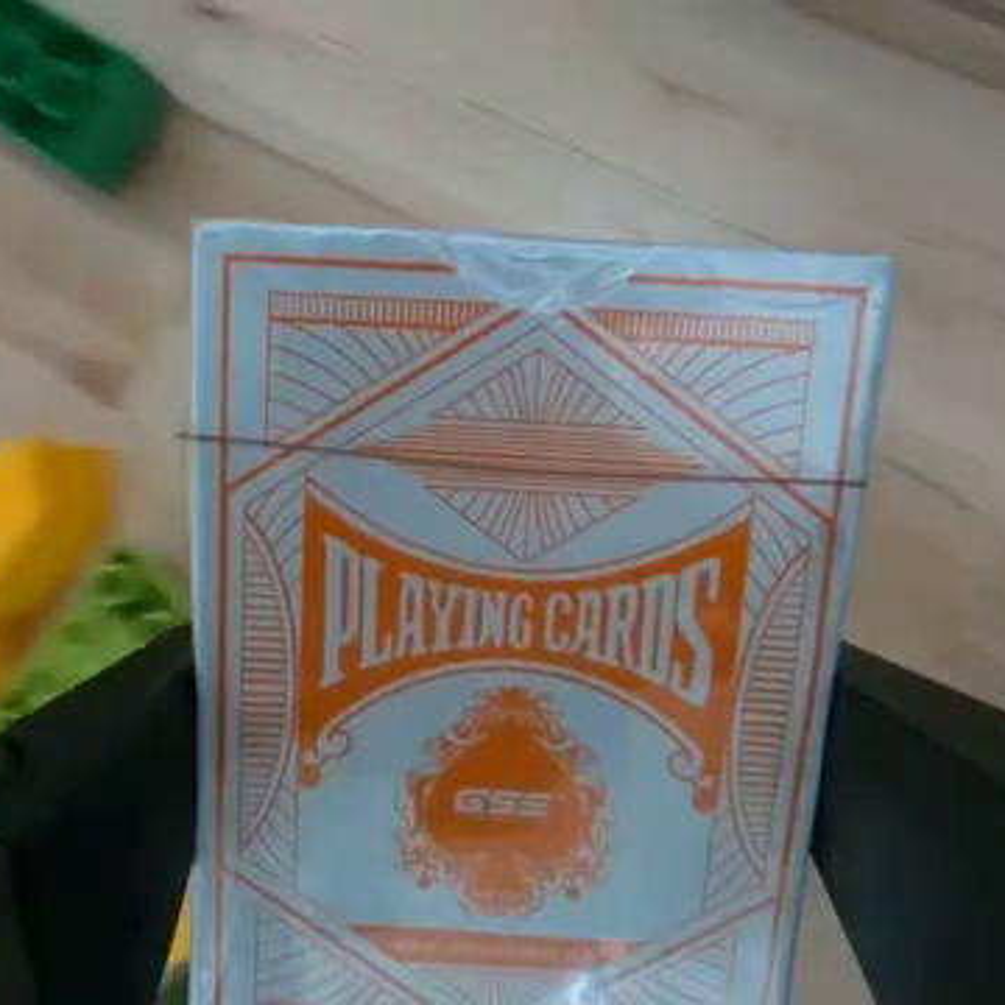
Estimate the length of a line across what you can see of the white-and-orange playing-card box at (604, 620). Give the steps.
Physical size ≈ 6.4 cm
Opposite edges: (195, 613), (837, 624)
Apparent size = √((837 - 195)² + (624 - 613)²) = 642 px
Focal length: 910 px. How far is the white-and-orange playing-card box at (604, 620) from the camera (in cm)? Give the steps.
Depth = focal length · physical size / apparent size = 910 · 6.4 / 642 = 9.1 cm
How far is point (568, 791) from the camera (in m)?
0.093
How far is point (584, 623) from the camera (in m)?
0.090
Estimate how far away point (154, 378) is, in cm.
23.5
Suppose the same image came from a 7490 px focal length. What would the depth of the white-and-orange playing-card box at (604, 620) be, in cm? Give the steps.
Depth = focal length · physical size / apparent size = 7490 · 6.4 / 642 = 74.7 cm
